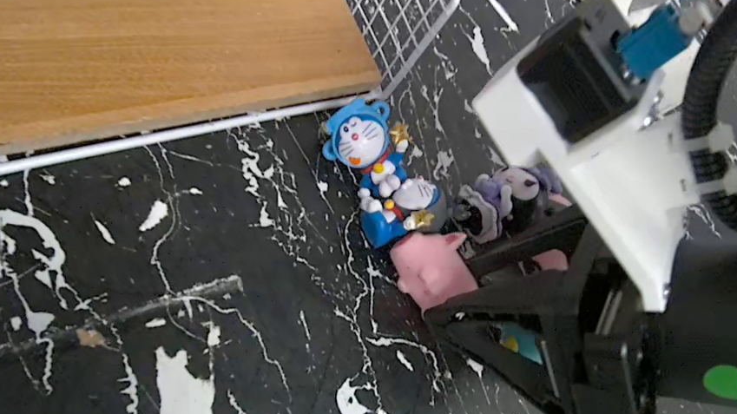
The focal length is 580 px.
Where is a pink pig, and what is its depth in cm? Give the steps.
Location: (436, 278)
Opposite edges: (399, 277), (462, 260)
Span in the image = √((462 - 399)² + (277 - 260)²) = 65 px
Real span ≈ 3.0 cm
Distance from the camera = focal length × real span / span in the image = 580 × 3.0 / 65 = 26.8 cm
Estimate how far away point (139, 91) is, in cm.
24.2
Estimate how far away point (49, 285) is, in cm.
21.4
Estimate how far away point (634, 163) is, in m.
0.168
